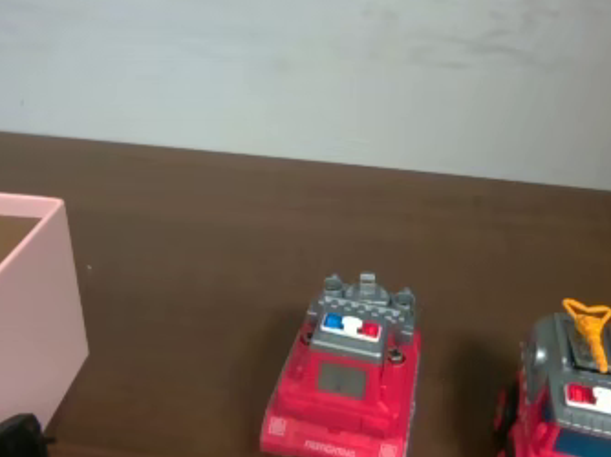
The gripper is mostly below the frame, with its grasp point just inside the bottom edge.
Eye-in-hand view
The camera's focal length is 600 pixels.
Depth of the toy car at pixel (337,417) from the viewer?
0.270 m.
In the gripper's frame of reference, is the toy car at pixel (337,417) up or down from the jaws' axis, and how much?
Down by 0.118 m.
